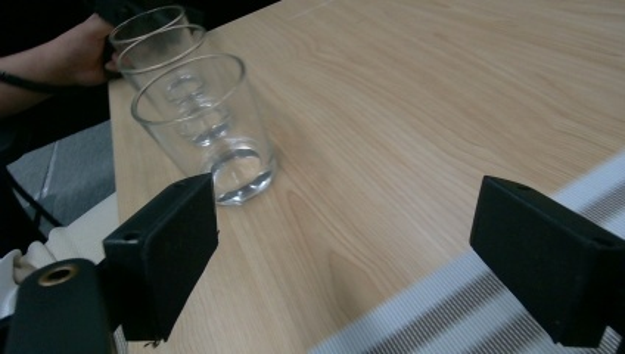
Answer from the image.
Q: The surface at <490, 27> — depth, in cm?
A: about 32.8 centimetres
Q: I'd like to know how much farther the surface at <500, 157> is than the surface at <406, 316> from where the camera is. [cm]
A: about 5.4 centimetres
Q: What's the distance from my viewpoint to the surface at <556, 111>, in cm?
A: about 23.2 centimetres
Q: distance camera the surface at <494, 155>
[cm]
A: about 21.7 centimetres
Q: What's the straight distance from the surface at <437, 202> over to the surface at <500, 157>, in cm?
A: about 5.8 centimetres
